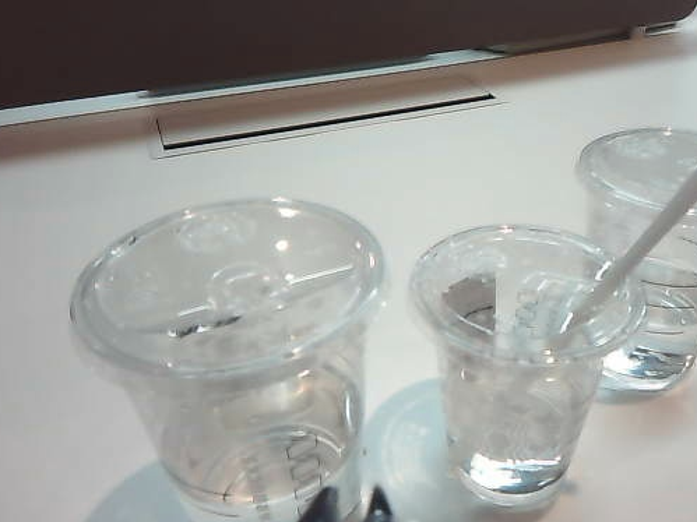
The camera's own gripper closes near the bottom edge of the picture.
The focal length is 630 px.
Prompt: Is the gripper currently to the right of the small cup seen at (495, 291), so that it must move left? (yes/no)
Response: No.

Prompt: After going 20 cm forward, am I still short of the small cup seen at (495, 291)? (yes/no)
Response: No.

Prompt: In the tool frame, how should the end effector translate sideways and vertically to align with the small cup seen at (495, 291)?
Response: Right 4.1 cm; down 5.9 cm.

